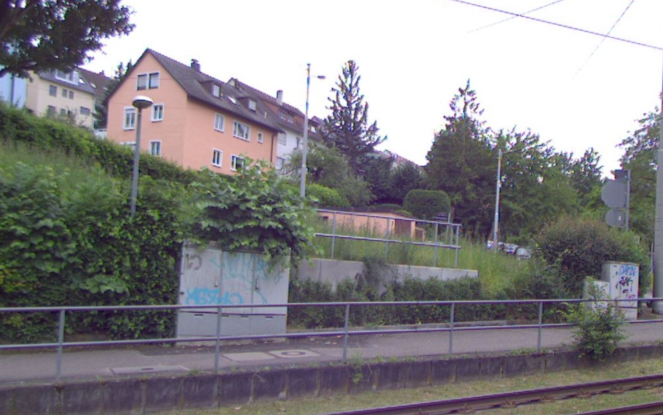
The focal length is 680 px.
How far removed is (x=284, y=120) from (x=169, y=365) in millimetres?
63508

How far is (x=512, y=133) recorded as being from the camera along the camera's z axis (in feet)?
202

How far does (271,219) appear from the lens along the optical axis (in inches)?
480

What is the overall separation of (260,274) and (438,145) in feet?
181

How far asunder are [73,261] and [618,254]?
13202mm

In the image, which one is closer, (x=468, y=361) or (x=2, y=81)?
(x=468, y=361)

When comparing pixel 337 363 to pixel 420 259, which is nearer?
pixel 337 363

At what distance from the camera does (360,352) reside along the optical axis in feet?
36.0

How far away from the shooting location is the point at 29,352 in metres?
10.2

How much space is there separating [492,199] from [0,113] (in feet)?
109

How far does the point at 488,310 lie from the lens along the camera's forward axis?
51.1 feet

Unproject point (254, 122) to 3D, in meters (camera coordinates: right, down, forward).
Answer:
(-6.72, -7.21, 60.91)

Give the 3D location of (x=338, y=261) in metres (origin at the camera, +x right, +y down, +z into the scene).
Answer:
(0.17, 1.13, 14.53)

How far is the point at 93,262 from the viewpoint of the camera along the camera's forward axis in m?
11.2

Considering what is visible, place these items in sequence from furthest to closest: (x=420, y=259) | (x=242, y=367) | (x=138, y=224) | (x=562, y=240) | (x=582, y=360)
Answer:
(x=562, y=240) > (x=420, y=259) > (x=582, y=360) > (x=138, y=224) > (x=242, y=367)

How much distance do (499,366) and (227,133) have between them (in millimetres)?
48487

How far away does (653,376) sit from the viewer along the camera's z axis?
1103cm

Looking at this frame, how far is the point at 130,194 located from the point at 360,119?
52.7 meters

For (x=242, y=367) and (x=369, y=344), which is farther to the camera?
(x=369, y=344)

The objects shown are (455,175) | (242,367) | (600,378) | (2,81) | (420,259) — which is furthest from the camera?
(455,175)

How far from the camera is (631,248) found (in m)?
17.7

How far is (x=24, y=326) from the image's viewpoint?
10.8 metres

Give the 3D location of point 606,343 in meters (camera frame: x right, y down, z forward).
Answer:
(5.18, 2.45, 12.36)
